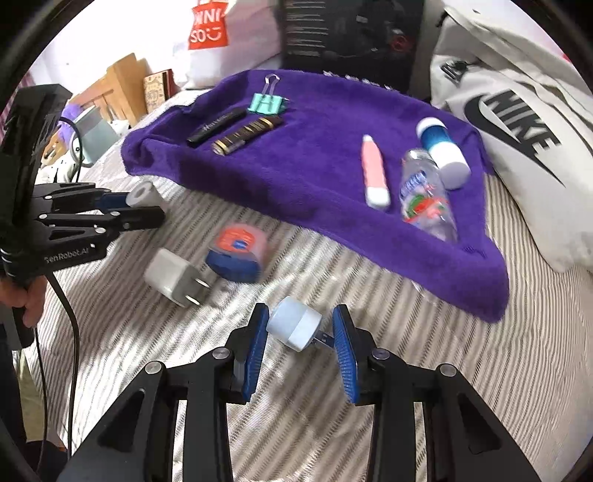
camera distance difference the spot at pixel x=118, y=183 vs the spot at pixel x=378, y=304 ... 7.7 centimetres
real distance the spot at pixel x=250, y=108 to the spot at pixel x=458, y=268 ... 27.3 centimetres
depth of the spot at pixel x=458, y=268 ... 10.8 centimetres
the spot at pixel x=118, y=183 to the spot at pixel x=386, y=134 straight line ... 32.6 centimetres
